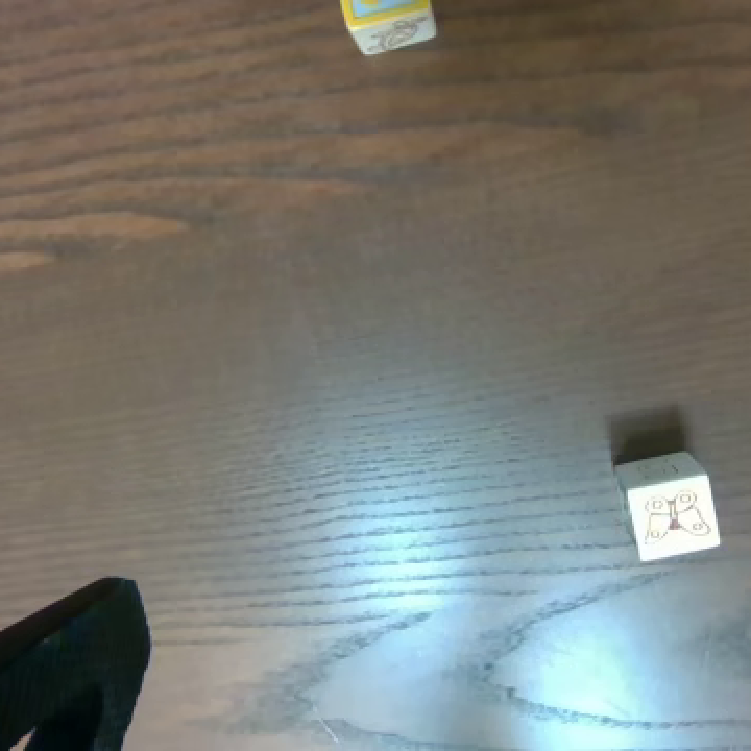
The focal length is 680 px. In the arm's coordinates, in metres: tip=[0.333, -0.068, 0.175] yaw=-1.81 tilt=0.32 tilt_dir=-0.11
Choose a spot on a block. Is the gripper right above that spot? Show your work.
Block: pixel (664, 480)
Where the gripper would land: (468, 397)
Gap right in the picture ≈ 0.072 m
Gap up in the picture ≈ -0.025 m
Picture right, in the arm's axes = (cos(yaw), sin(yaw)) = (cos(-1.81), sin(-1.81)) = (-0.237, -0.972)
Picture up, in the arm's axes = (-sin(yaw), cos(yaw)) = (0.972, -0.237)
Move = gap right * picture right + gap up * picture up = 0.072 * (-0.237, -0.972) + (-0.025) * (0.972, -0.237) = (-0.041, -0.064) m
Target = tip + move = (0.333, -0.068) + (-0.041, -0.064) = (0.292, -0.132) m
Distance to move = sqrt((-0.041)^2 + (-0.064)^2) = 0.076 m
Lined up (within 0.02 m)? 0.076 >= 0.02, so no
